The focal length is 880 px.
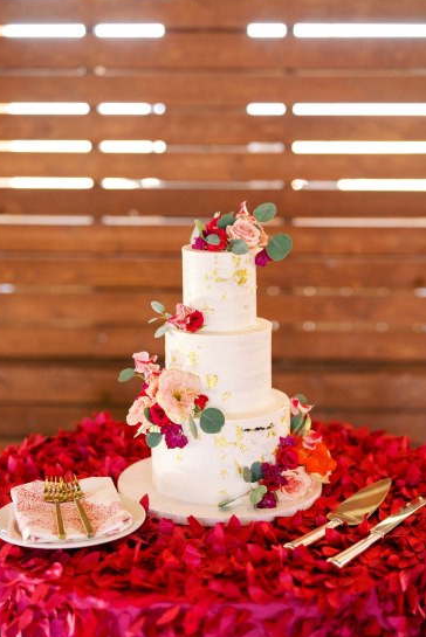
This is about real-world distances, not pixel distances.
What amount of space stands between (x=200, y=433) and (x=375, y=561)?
1.48 feet

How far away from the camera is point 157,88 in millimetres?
3406

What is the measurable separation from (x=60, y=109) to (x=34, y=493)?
2011 millimetres

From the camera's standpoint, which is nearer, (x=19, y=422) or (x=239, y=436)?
(x=239, y=436)

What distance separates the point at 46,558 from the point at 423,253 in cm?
223

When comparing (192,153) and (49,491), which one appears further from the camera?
(192,153)

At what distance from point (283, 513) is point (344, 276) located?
1762 millimetres

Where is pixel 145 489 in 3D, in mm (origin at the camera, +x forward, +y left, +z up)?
(2000, 153, -390)

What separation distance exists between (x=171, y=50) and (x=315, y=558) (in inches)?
89.9

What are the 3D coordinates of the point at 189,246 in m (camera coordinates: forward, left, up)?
(1.98, 0.05, 0.16)

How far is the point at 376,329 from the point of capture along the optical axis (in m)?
3.52

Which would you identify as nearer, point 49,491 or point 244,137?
point 49,491

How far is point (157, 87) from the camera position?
3406 millimetres

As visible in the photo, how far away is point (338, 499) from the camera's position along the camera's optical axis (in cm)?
196

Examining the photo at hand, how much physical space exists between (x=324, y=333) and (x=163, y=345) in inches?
25.7

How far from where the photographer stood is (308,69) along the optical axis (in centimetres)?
339

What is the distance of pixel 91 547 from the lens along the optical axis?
175 centimetres

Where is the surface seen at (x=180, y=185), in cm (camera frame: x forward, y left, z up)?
(351, 13, 53)

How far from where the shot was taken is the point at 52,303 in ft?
11.7

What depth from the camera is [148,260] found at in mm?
3502

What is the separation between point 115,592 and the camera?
1596mm
